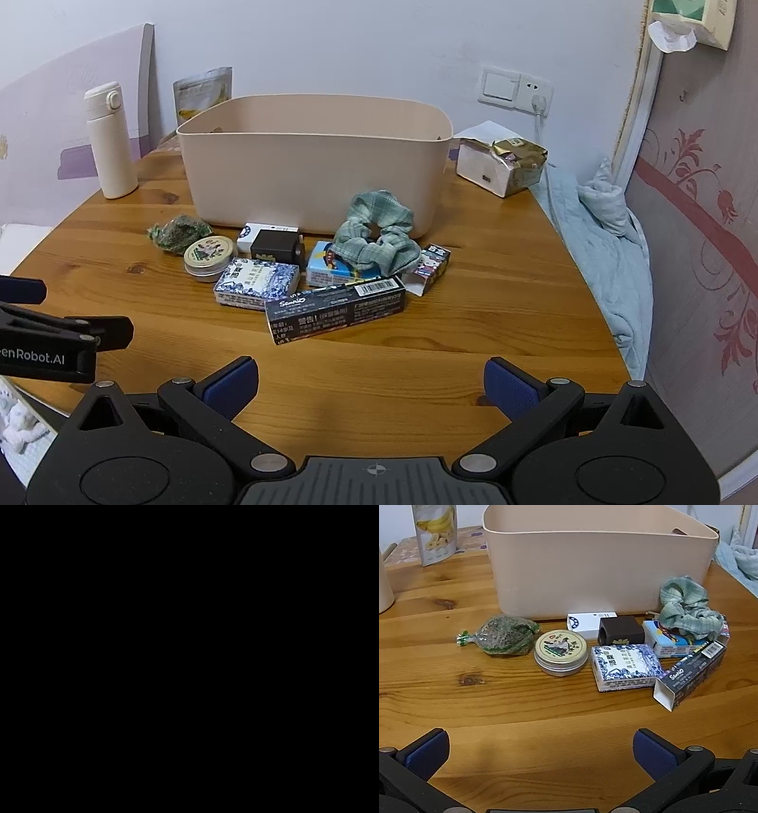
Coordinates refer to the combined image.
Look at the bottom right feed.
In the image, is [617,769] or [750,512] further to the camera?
[750,512]

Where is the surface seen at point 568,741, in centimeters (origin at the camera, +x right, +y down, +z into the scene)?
(0.0, 6.7, 22.6)

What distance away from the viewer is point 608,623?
0.297 metres

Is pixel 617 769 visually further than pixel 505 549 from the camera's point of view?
No

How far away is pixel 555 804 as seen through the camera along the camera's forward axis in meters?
0.185

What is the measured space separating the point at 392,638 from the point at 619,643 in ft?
0.911

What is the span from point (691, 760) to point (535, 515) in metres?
0.433

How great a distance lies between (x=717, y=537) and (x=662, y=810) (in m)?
0.338

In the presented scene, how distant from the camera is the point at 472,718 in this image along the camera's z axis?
0.777 feet

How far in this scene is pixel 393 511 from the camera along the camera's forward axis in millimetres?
569

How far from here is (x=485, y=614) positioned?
35.6 centimetres

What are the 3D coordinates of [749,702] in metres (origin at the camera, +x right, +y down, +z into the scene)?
(0.197, 0.046, 0.262)

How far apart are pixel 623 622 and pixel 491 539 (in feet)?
0.531

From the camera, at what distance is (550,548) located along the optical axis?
267mm

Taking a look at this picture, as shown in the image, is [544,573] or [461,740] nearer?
[461,740]

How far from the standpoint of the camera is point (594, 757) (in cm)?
21.6

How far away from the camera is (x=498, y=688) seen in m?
0.265
